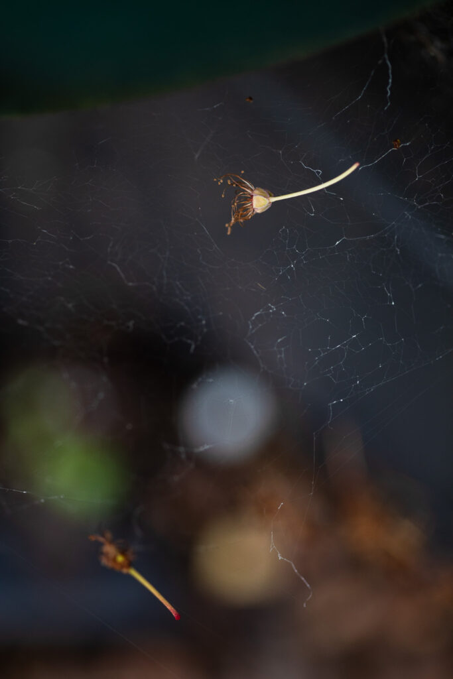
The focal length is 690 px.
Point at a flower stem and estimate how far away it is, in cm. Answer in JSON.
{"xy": [316, 187], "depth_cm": 9.8}
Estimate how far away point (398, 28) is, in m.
0.10
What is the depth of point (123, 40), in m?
0.09
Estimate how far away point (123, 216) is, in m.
0.12
